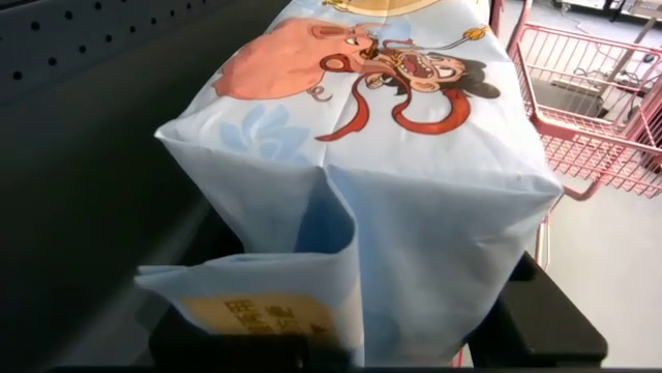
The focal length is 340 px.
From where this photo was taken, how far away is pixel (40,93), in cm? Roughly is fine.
I'd say 24 centimeters.
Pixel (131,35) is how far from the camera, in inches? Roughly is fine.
Roughly 11 inches.
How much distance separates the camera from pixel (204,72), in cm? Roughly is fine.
About 29 centimeters from the camera.
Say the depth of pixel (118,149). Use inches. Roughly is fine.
Somewhere near 9 inches.
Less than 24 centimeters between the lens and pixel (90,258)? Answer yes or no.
yes
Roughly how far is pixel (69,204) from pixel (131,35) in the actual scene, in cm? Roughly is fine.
Around 18 centimeters.
